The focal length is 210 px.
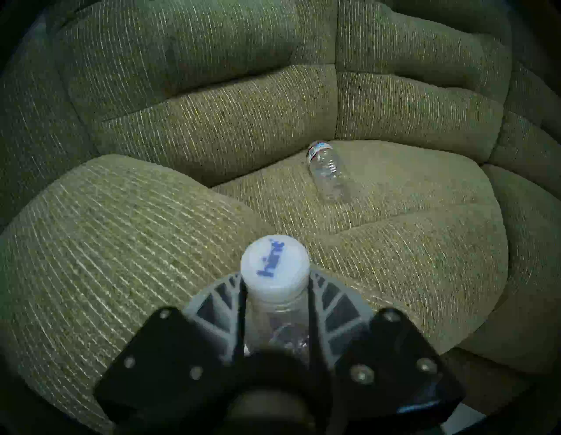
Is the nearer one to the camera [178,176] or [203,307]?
[203,307]

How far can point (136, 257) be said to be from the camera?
6.48 inches

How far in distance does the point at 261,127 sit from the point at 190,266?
0.393m

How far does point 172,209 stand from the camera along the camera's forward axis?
0.204 metres

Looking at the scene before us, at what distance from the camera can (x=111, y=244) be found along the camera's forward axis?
6.68 inches

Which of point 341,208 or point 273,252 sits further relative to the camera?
point 341,208

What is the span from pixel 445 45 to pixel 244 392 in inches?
34.22

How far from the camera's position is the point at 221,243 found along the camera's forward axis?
193 mm

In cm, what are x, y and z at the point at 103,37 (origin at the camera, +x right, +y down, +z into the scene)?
(-28.9, -29.5, 25.3)

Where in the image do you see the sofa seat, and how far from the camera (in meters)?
[410, 242], 0.342 meters

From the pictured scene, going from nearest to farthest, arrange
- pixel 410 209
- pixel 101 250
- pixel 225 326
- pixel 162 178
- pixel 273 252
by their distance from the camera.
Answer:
pixel 225 326, pixel 273 252, pixel 101 250, pixel 162 178, pixel 410 209

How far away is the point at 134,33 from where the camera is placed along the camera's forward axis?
0.278m

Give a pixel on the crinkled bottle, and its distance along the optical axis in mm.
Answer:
(327, 171), 463 mm

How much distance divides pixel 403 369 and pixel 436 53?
0.814 m

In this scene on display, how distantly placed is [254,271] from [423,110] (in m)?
0.737

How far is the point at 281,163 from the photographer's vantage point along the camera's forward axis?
0.542m

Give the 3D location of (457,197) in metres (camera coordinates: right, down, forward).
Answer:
(0.404, -0.043, 0.434)

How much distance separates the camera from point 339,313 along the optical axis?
89 mm

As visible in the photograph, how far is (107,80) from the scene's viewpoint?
29.4 cm
